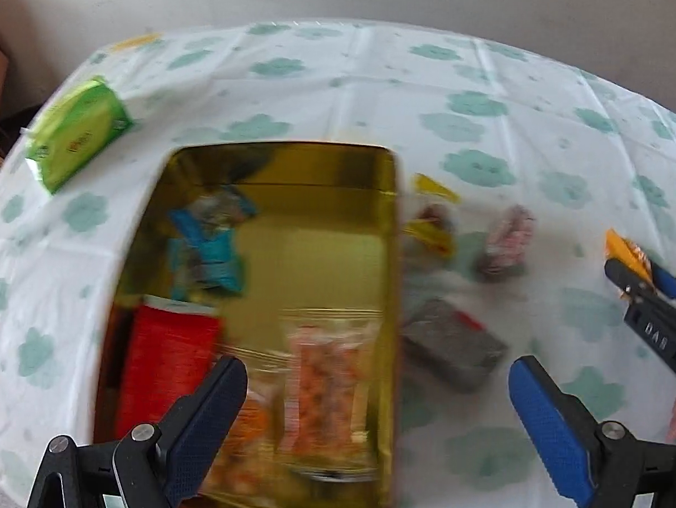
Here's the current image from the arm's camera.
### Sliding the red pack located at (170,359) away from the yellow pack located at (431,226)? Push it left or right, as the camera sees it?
left

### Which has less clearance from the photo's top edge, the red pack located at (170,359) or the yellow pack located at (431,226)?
the yellow pack

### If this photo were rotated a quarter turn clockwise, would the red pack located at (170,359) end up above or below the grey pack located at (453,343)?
above

